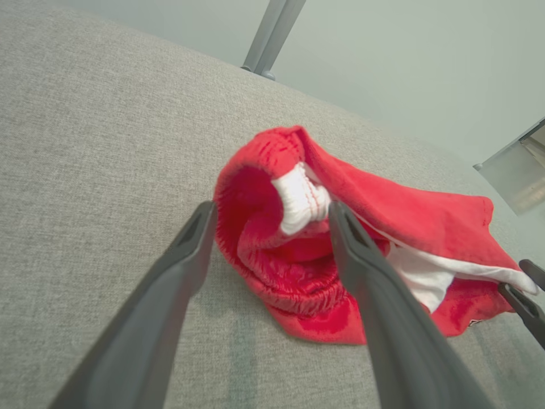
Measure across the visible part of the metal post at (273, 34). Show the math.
True span ≈ 6.4 cm
Edge pixels: (258, 28), (286, 39)
Apparent span = √((286 − 258)² + (39 − 28)²) = 30 px
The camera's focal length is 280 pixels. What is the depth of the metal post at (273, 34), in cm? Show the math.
Distance = focal length × true span ÷ apparent span = 280 × 6.4 ÷ 30 = 59.7 cm
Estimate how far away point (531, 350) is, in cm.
24.6
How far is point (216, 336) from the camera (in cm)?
13.2
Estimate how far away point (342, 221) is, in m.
0.10
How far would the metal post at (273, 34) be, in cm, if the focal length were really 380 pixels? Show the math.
Distance = focal length × true span ÷ apparent span = 380 × 6.4 ÷ 30 = 81.1 cm
